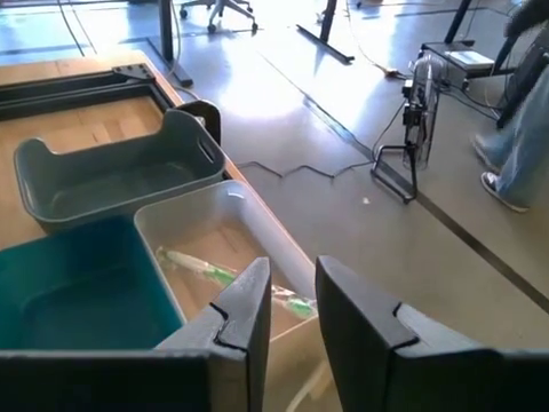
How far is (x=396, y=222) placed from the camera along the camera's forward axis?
1.77 meters

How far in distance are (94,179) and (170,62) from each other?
2445 mm

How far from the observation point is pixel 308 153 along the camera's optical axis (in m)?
2.08

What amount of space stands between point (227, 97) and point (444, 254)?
1594 millimetres

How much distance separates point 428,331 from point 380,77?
3.18 metres

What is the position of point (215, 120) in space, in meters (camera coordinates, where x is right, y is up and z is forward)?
(-0.096, 0.138, 0.600)

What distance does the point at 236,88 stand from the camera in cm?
251.7

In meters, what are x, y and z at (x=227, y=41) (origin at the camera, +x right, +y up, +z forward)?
(-0.399, 1.372, 3.078)

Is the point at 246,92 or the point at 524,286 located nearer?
the point at 524,286

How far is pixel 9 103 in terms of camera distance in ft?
1.79

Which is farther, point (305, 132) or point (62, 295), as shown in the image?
point (305, 132)

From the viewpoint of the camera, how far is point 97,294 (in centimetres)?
36.5

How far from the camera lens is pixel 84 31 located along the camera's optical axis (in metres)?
2.77

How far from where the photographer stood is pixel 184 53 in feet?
9.23

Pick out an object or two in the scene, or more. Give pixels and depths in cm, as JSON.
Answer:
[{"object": "white bin", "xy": [221, 258], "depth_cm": 41.4}, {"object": "teal bin", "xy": [78, 292], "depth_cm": 36.3}, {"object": "grey bin", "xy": [113, 177], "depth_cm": 47.4}]

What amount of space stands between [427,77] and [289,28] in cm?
214.0

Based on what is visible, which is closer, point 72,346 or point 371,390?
point 371,390

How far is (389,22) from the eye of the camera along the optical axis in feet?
12.78
